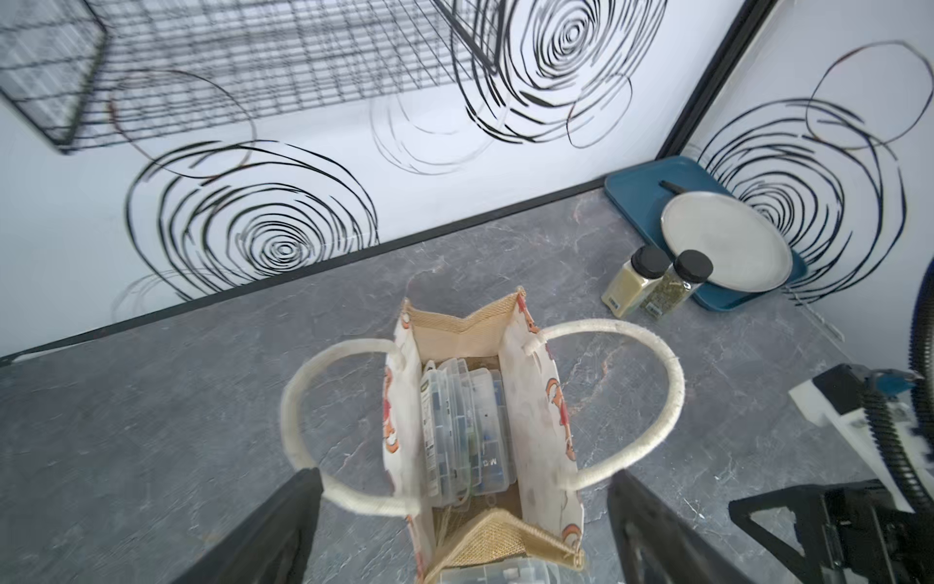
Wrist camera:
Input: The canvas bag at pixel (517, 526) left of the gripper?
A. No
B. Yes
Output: A
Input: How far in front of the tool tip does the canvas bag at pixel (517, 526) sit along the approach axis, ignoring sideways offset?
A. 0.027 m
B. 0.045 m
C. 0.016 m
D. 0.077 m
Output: D
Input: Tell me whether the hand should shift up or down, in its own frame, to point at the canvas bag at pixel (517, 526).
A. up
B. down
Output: B
